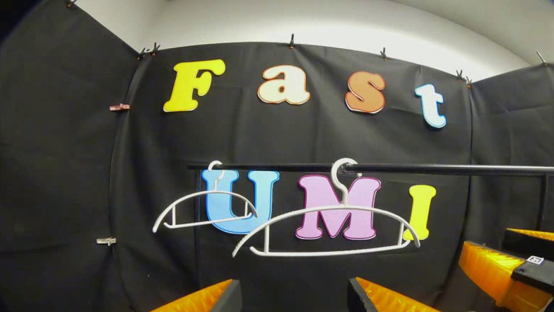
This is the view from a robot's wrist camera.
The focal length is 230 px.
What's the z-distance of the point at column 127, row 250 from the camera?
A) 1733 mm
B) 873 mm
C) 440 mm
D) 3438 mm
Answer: B
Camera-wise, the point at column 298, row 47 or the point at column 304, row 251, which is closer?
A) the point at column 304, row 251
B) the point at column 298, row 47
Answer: A
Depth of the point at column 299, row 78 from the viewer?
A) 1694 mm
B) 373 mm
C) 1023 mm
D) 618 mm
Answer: C
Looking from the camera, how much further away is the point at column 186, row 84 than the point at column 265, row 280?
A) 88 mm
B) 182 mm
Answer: B
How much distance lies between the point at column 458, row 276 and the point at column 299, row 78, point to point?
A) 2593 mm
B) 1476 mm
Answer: B
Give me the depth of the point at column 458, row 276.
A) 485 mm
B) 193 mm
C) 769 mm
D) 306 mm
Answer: C
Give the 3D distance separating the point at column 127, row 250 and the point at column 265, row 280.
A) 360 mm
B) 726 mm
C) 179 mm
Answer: B
